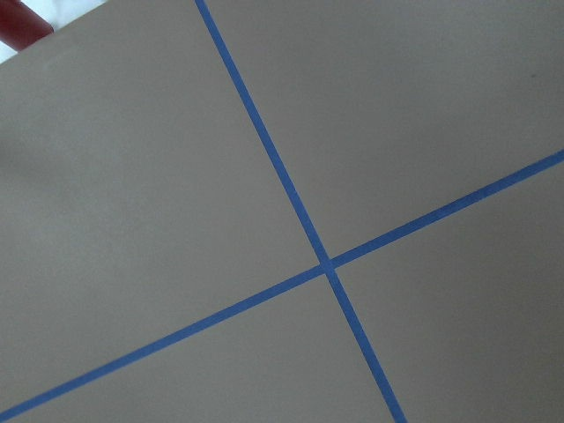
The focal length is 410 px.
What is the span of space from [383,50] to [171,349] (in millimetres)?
368

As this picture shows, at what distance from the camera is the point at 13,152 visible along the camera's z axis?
47.2 centimetres

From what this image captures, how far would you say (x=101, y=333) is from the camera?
0.422 meters

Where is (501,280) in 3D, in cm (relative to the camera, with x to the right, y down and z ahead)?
(19.6, 6.0, 36.6)

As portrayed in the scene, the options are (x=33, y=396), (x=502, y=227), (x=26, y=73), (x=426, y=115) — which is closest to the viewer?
(x=502, y=227)

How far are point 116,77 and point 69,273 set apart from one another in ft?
0.730

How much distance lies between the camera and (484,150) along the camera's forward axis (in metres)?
0.385

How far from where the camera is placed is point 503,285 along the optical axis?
36.5 cm

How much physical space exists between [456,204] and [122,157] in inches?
13.62

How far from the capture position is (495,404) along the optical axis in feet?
1.156

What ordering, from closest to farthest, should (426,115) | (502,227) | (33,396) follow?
(502,227)
(426,115)
(33,396)

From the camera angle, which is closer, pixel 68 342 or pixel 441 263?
pixel 441 263

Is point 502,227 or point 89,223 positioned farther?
point 89,223

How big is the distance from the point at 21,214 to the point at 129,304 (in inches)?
6.59

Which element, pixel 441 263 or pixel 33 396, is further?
pixel 33 396

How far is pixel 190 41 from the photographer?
45.2cm

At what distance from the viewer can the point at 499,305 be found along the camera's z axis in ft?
1.192

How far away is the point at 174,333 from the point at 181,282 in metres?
0.051

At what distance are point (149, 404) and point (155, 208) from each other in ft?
0.644

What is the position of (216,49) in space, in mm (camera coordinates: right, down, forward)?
(-72, -179, 446)

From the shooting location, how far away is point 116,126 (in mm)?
454

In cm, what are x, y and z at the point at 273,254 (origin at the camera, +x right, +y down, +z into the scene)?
(-0.9, 4.0, 40.4)

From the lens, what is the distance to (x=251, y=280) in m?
0.404
